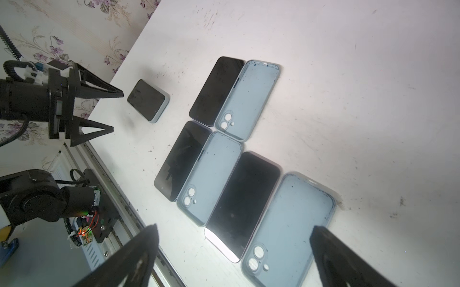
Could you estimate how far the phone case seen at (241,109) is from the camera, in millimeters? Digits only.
307
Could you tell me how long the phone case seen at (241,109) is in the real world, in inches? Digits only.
6.0
